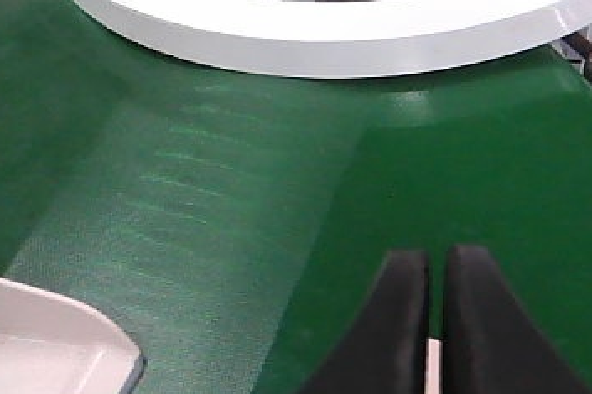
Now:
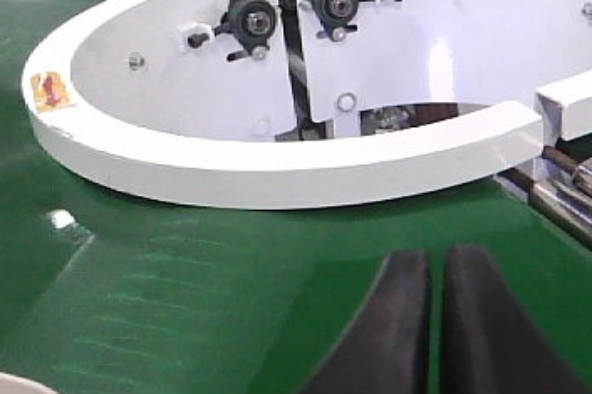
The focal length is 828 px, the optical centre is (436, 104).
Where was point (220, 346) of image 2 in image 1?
[260, 244]
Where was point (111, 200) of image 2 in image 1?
[136, 54]
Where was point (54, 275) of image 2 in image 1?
[83, 148]
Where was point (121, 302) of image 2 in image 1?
[155, 185]
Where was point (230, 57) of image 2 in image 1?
out of view
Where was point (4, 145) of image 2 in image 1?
out of view
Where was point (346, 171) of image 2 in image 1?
[388, 43]
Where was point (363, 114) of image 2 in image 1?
out of view
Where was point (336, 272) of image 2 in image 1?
[378, 159]
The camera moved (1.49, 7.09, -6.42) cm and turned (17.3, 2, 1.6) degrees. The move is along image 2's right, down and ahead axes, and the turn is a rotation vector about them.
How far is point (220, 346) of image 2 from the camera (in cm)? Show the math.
In image 1: (260, 244)
Lens distortion: small
Without the rotation = (260, 244) rotated by (-17.3, -2, -1.6) degrees = (217, 533)
Parallax in y = 533 - 346 = 187 px
Pixels from centre = 533 - 104 = 429 px
Depth = (focal length * move down - pixels from centre * move ahead) / parallax = (828 * 7.09 - 429 * (-6.42)) / 187 = (5870.52 - (-2754.18)) / 187 = 8624.7 / 187 = 46.1 cm
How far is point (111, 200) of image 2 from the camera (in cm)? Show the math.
In image 1: (136, 54)
Lens distortion: small
Without the rotation = (136, 54) rotated by (-17.3, -2, -1.6) degrees = (95, 318)
Parallax in y = 318 - 200 = 118 px
Pixels from centre = 318 - 104 = 214 px
Depth = (focal length * move down - pixels from centre * move ahead) / parallax = (828 * 7.09 - 214 * (-6.42)) / 118 = (5870.52 - (-1373.88)) / 118 = 7244.4 / 118 = 61.4 cm
